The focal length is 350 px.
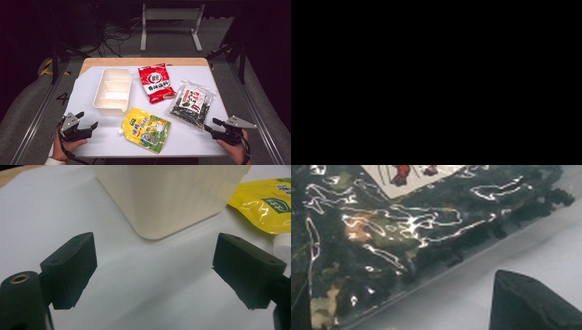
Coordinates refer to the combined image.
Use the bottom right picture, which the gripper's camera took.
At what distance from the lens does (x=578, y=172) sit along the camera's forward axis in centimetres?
16.8

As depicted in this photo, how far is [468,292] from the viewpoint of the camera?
0.150 metres

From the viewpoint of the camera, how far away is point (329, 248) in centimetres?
12.5

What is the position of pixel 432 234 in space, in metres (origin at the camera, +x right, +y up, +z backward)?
(-0.002, 0.005, -0.132)

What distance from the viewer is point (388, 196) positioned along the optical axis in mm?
140

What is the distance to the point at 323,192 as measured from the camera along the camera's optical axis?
0.460 feet

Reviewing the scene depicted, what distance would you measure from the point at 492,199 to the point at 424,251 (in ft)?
0.125

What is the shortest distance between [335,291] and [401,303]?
3.5 centimetres

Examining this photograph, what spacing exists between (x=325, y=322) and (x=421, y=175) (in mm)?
74

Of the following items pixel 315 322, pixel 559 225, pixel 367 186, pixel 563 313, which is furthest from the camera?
pixel 559 225

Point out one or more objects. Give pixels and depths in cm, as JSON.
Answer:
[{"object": "dried-seaweed bag", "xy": [410, 200], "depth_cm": 14.0}]

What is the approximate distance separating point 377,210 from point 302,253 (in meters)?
0.034

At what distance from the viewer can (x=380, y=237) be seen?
128 millimetres

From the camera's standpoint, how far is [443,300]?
0.480ft

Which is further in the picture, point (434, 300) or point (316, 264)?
point (434, 300)

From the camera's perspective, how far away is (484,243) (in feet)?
0.465

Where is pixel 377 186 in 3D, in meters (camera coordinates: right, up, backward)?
(-0.025, 0.025, -0.143)

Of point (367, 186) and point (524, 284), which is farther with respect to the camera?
point (367, 186)
